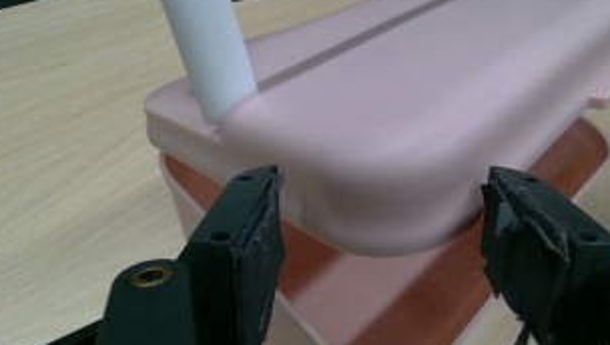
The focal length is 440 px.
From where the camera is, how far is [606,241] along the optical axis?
66mm

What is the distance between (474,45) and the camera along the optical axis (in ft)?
0.48

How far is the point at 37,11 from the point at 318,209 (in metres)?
0.50

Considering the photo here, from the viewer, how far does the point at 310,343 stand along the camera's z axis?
0.537ft

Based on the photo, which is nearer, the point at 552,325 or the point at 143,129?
the point at 552,325

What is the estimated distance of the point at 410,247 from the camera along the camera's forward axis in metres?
0.10

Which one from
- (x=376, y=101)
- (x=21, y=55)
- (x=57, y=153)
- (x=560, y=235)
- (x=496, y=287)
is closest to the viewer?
(x=560, y=235)

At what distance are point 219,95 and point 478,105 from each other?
7.3cm

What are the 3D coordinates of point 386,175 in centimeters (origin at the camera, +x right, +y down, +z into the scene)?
(1.8, 0.1, 9.3)

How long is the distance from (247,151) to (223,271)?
0.192 feet

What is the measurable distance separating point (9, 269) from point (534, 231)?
328 mm

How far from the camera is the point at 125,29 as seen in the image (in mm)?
478

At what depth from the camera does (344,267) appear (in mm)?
315

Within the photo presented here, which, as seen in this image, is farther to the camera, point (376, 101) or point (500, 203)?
point (376, 101)

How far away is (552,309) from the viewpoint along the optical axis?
7.1cm

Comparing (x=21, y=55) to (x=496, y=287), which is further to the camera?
(x=21, y=55)

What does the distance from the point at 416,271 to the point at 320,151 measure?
0.24 metres

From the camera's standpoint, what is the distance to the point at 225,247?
72 millimetres

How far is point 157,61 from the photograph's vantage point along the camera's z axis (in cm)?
44.9

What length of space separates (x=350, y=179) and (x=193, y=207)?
113 mm

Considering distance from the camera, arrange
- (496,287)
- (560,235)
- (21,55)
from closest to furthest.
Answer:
(560,235), (496,287), (21,55)

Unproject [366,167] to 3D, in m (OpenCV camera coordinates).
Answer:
(0.013, -0.001, 0.094)

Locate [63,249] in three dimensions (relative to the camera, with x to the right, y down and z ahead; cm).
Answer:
(-16.4, 5.3, 31.2)
